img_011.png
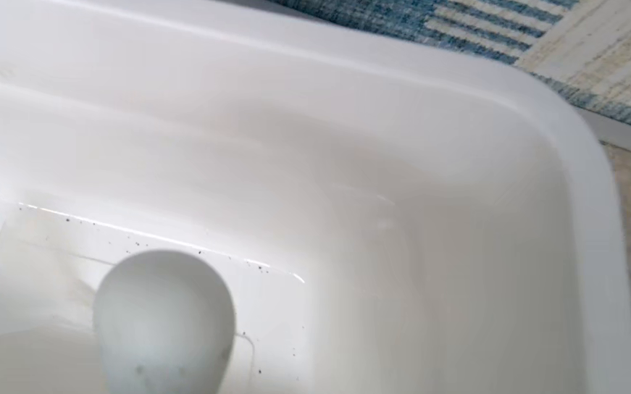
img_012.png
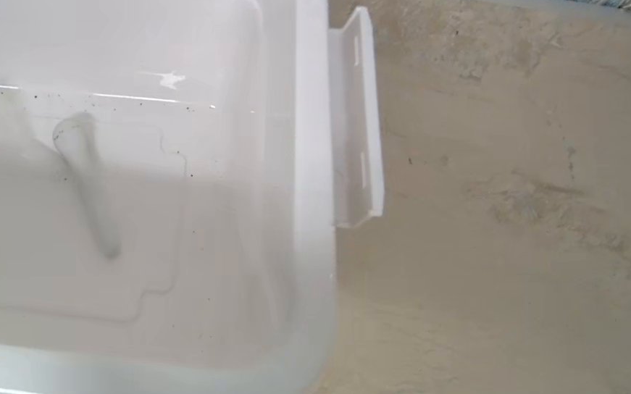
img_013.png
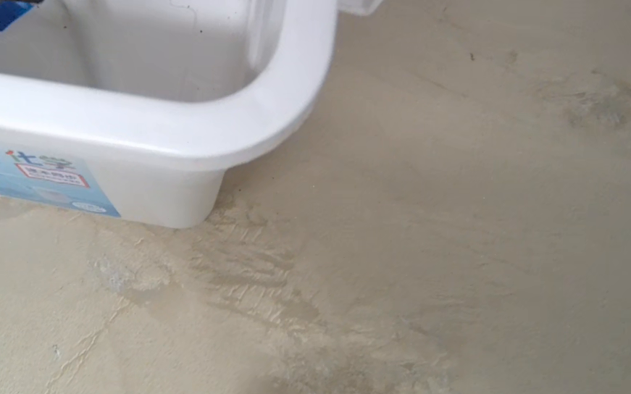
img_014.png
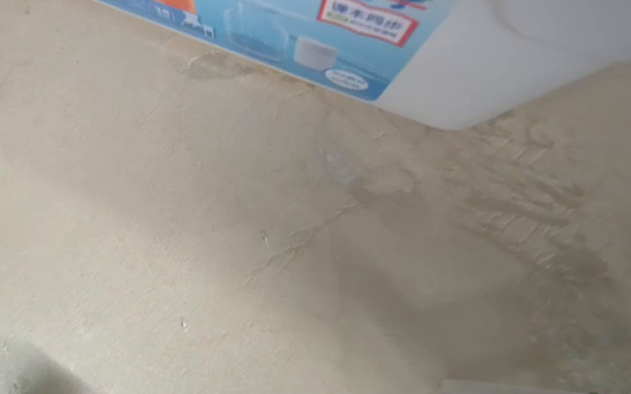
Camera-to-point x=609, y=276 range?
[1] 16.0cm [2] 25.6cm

[2] 25.6cm

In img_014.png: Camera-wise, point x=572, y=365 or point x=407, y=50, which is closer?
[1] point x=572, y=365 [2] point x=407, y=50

[2] point x=407, y=50

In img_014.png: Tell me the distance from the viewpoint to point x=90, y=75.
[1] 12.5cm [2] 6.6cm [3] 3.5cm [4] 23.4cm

[4] 23.4cm

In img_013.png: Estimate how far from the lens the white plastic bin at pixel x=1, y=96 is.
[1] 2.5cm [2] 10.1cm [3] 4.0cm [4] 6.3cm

[2] 10.1cm

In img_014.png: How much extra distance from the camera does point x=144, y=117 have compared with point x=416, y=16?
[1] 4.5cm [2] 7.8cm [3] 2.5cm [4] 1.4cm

[2] 7.8cm

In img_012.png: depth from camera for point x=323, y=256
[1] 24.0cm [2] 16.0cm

[2] 16.0cm

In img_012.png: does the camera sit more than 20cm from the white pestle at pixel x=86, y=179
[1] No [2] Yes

[2] Yes

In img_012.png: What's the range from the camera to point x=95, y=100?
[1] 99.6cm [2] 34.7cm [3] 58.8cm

[2] 34.7cm

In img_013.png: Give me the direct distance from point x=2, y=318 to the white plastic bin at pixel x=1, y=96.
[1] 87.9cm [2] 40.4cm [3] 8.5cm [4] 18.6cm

[4] 18.6cm

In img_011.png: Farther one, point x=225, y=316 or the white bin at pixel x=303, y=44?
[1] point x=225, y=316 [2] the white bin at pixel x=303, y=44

[2] the white bin at pixel x=303, y=44

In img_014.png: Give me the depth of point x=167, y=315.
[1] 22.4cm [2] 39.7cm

[1] 22.4cm

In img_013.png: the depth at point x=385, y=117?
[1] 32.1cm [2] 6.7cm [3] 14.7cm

[1] 32.1cm

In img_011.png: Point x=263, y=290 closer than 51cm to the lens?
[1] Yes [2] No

[1] Yes

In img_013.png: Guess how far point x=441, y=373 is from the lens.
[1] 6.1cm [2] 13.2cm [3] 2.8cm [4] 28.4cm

[4] 28.4cm

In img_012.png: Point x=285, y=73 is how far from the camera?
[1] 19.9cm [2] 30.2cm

[1] 19.9cm

